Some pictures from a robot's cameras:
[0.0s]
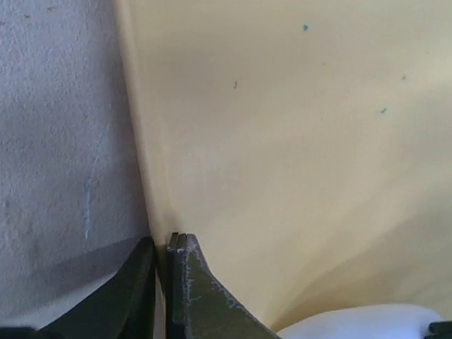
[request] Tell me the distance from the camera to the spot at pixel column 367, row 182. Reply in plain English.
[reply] The depth is 19.1 centimeters.
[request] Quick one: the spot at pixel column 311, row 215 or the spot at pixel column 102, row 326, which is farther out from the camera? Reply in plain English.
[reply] the spot at pixel column 311, row 215
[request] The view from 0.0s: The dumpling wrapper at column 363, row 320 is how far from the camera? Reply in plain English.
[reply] The dumpling wrapper at column 363, row 320 sits about 19.8 centimeters away.
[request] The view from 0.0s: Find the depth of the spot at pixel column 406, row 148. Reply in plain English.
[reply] 19.5 centimeters.
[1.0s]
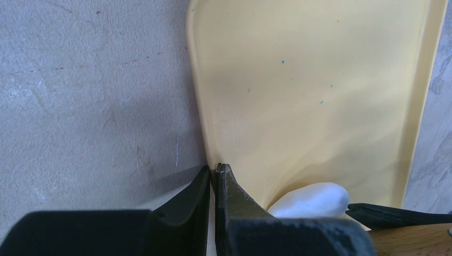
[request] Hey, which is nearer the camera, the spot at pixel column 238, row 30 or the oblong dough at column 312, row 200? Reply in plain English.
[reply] I'd say the spot at pixel column 238, row 30.
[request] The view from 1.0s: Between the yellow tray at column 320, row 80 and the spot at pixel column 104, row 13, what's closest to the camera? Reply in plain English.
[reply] It's the spot at pixel column 104, row 13.
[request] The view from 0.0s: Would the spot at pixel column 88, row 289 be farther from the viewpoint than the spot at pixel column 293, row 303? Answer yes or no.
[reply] no
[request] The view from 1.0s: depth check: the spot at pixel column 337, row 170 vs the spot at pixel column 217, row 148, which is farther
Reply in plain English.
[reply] It's the spot at pixel column 337, row 170.
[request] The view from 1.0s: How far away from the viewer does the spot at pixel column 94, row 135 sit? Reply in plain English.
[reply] Roughly 11.6 centimeters.
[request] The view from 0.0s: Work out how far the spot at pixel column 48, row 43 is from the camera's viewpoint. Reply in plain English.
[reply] I'd estimate 11.7 centimeters.
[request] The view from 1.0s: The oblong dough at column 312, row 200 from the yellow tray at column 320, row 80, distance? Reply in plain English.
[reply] approx 9.9 centimeters
